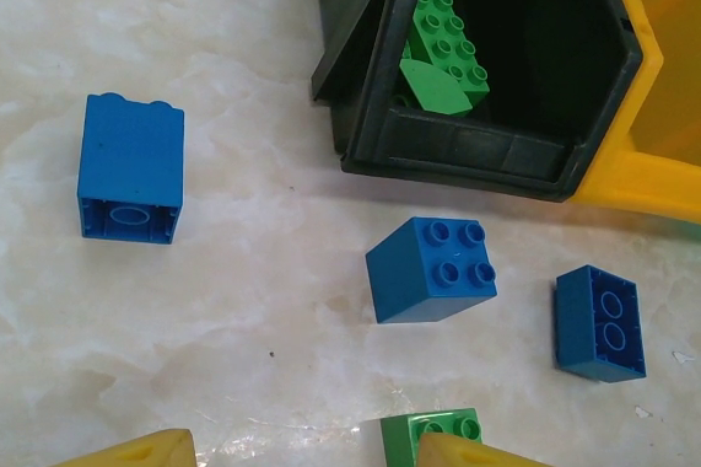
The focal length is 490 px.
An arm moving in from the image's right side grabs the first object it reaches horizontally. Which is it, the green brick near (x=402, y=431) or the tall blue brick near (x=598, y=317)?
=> The tall blue brick.
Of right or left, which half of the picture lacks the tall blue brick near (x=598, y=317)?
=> Left.
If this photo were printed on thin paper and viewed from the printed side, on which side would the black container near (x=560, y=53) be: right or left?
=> Right.
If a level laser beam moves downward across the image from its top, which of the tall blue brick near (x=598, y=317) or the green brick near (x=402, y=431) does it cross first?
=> The tall blue brick.
